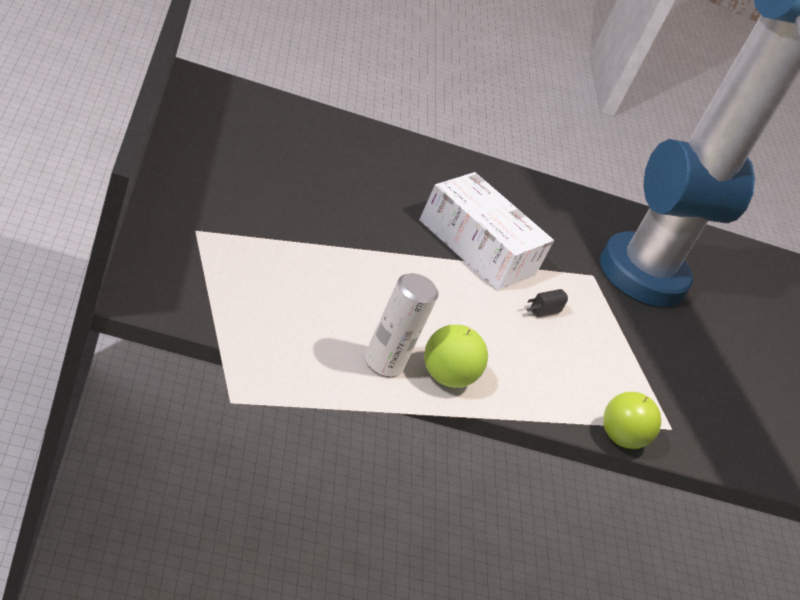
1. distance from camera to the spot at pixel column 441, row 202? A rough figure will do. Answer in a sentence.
Seen from the camera, the spot at pixel column 441, row 202 lies at a depth of 1.9 meters.
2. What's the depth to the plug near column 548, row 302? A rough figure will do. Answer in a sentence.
In this image, the depth of the plug near column 548, row 302 is roughly 1.8 meters.
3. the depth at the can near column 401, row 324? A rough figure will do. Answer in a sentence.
The can near column 401, row 324 has a depth from the camera of 1.6 meters.
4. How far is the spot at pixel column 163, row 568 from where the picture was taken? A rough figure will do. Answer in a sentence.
In this image, the depth of the spot at pixel column 163, row 568 is roughly 2.2 meters.
